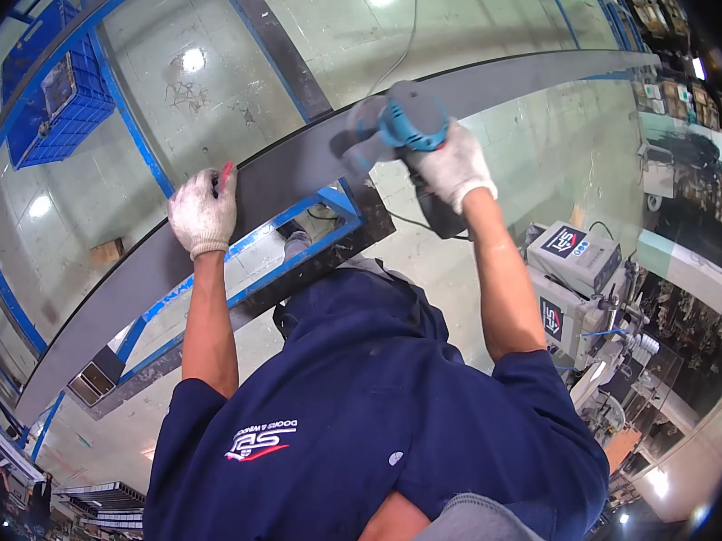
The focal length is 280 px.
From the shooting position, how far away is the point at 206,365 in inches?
12.41

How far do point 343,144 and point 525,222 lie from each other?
186.7 cm

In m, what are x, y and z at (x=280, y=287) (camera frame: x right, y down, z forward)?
(-0.159, 0.033, 0.534)

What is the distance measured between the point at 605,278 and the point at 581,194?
147.0 cm

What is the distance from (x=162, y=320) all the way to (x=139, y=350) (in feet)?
0.916

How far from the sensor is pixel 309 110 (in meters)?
0.434

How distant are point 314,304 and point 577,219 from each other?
2.694m

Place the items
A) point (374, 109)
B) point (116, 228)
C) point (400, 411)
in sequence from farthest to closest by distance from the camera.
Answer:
point (116, 228) → point (374, 109) → point (400, 411)

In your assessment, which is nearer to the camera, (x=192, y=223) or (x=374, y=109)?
(x=192, y=223)

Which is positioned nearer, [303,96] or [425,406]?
[425,406]

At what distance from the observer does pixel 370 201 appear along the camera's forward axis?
0.533 m

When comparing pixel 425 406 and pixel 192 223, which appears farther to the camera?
pixel 192 223

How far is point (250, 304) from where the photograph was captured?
53.0 cm

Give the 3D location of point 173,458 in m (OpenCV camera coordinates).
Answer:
(-0.161, 0.166, 0.158)

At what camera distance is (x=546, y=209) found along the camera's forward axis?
184.3 centimetres

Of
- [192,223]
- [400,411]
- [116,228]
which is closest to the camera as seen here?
[400,411]

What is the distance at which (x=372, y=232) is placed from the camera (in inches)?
22.06

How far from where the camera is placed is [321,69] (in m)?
1.051

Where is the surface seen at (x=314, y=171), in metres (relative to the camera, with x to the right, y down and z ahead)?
(-0.075, -0.162, 0.430)

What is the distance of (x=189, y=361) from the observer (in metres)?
0.313

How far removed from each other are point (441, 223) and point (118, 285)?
600 millimetres

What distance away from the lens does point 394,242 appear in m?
1.502

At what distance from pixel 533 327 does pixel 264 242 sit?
3.984 ft
